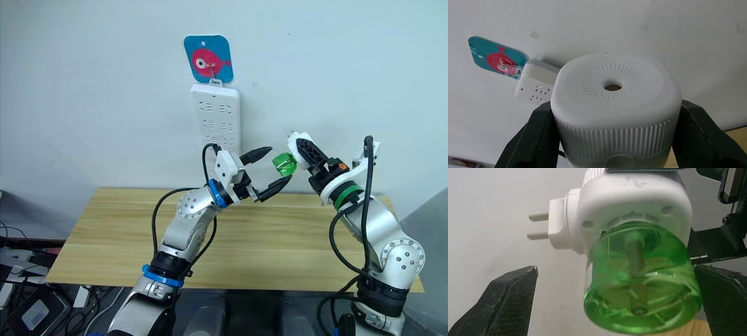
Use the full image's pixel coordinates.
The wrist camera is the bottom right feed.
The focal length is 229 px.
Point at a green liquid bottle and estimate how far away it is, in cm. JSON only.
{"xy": [641, 283], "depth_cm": 8.2}
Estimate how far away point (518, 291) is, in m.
0.079
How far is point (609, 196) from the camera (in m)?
0.091
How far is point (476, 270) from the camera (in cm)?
16.6
